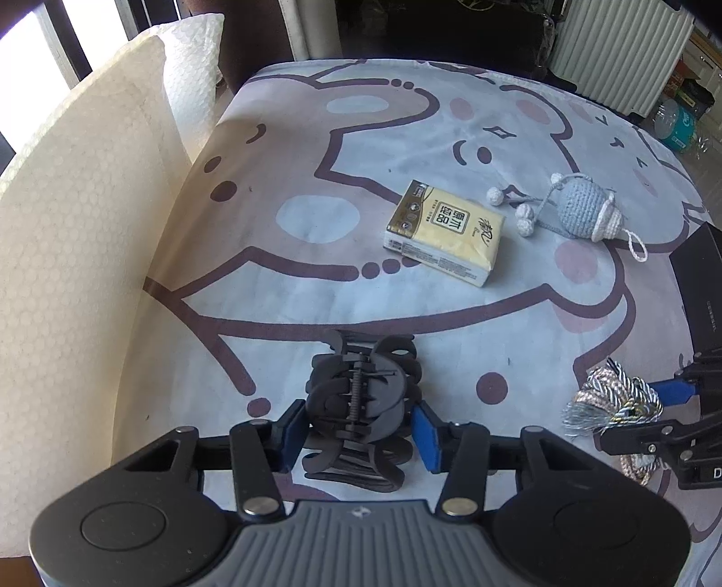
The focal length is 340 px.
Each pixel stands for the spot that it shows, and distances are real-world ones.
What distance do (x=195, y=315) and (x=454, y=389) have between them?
18.2 centimetres

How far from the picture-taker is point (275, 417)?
7.59 inches

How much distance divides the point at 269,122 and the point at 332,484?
1.099ft

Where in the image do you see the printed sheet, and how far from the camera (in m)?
(280,316), 0.216 m

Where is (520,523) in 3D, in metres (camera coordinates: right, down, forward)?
(0.031, 0.037, 0.052)

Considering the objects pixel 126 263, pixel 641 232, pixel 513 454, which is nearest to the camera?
pixel 513 454

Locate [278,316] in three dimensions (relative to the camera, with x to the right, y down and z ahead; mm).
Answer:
(-53, -9, 216)

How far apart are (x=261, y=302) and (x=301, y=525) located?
0.599 ft

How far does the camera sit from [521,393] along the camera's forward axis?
0.194m

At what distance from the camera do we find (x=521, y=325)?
0.209 m

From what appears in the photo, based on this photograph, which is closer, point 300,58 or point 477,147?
point 477,147

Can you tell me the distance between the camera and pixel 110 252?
18.4 centimetres

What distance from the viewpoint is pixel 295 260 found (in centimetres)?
23.0

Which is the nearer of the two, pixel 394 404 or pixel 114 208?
pixel 394 404

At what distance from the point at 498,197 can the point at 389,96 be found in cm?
18.4

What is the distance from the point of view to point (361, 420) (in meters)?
0.145

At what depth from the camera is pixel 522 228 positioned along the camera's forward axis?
0.752 feet

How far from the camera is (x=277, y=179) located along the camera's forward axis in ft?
0.855
